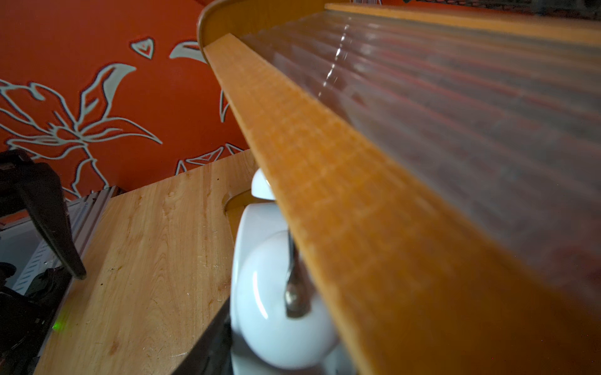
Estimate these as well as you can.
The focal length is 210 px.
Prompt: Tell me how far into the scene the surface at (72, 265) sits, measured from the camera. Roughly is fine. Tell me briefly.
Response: About 163 millimeters from the camera.

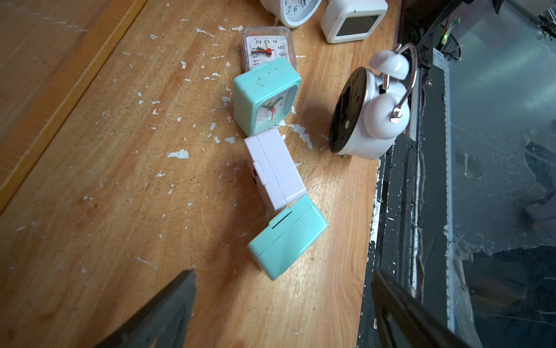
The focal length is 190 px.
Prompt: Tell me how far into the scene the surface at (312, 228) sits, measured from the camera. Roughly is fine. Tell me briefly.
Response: About 151 millimeters from the camera.

